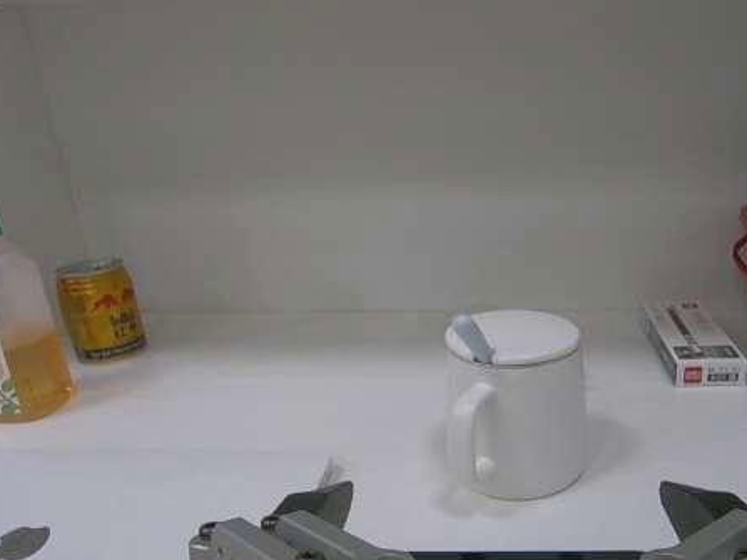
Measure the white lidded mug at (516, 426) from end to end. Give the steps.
Actual size ≈ 12.2 cm
Opposite edges: (516, 310), (516, 500)
Apparent size = 500 − 310 = 190 px
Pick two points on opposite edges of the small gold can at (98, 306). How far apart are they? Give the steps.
Actual size ≈ 9.3 cm
Opposite edges: (88, 263), (112, 359)
Apparent size = √((112 − 88)² + (359 − 263)²) = 99 px
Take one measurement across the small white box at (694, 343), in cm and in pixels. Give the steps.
Actual size ≈ 6.5 cm
Opposite edges: (655, 345), (733, 342)
Apparent size = √((733 − 655)² + (345 − 342)²) = 78 px
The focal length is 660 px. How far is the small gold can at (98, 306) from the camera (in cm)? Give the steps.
Distance = focal length × actual size / apparent size = 660 × 9.3 / 99 = 62.0 cm
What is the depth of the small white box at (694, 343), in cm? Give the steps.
Distance = focal length × actual size / apparent size = 660 × 6.5 / 78 = 55.0 cm
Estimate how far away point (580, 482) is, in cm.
42.7
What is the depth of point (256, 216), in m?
0.72
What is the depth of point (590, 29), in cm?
61.1
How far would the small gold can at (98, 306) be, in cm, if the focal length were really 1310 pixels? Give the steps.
Distance = focal length × actual size / apparent size = 1310 × 9.3 / 99 = 123.1 cm
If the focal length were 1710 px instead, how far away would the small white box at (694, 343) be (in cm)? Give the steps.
Distance = focal length × actual size / apparent size = 1710 × 6.5 / 78 = 142.5 cm
